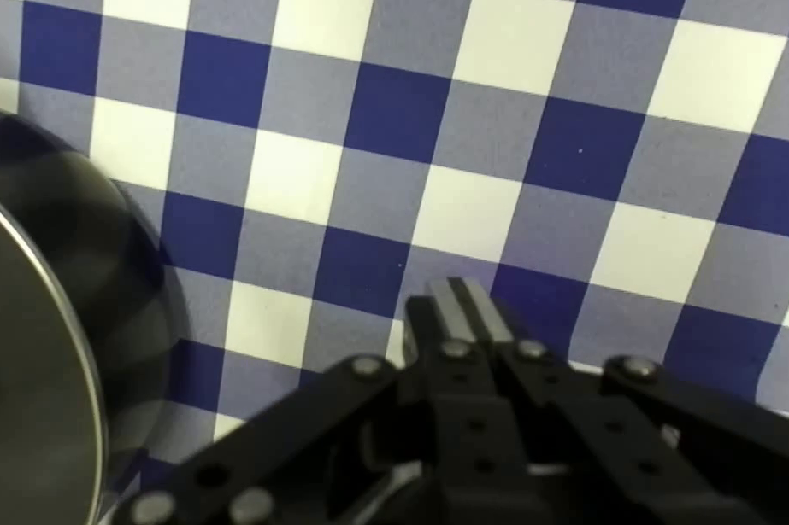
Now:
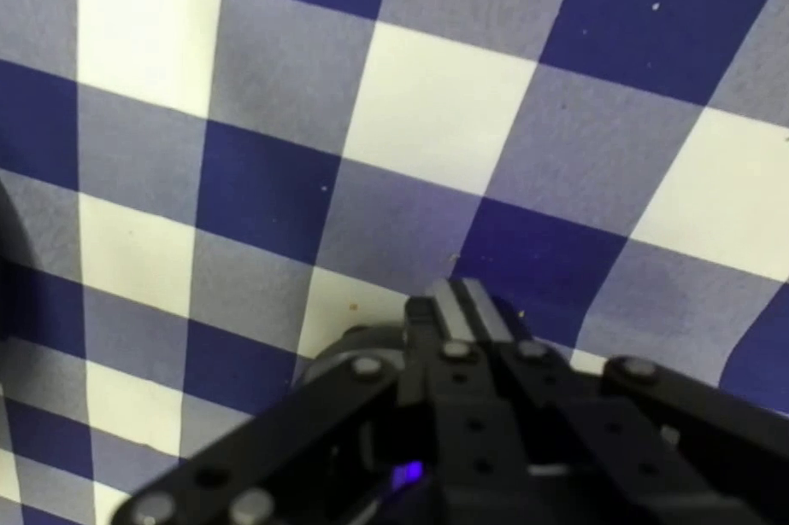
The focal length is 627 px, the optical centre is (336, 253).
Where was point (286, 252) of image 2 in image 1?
[375, 311]
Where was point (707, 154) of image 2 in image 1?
[623, 228]
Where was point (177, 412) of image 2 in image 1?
hidden
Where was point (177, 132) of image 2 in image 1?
[306, 235]
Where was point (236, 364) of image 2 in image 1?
hidden
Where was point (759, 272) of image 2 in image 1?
[668, 299]
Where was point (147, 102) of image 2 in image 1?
[288, 218]
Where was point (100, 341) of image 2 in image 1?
[231, 396]
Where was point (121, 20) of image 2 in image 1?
[278, 170]
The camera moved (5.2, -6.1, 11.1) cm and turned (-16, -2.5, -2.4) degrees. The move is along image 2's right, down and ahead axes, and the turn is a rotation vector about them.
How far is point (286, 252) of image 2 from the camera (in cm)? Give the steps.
Match in image 1: (375, 311)
Lens distortion: small
Without the rotation = (375, 311) rotated by (16, 2.5, 2.4) degrees = (405, 136)
Parallax in x = 405 - 286 = 119 px
Pixels from centre = 405 - 336 = 69 px
Depth = (focal length · move right - pixels from centre · move ahead) / parallax = (627 · 5.2 - 69 · 11.1) / 119 = (3260.4 - 765.9) / 119 = 2494.5 / 119 = 21.0 cm
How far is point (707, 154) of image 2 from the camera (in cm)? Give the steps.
Match in image 1: (623, 228)
Lens distortion: small
Without the rotation = (623, 228) rotated by (16, 2.5, 2.4) degrees = (677, 57)
Parallax in y = 57 - 154 = -97 px
Pixels from centre = 57 - 253 = -196 px
Depth = (focal length · move down - pixels from centre · move ahead) / parallax = (627 · (-6.1) - (-196) · 11.1) / (-97) = (-3824.7 - (-2175.6)) / (-97) = -1649.1 / (-97) = 17.0 cm
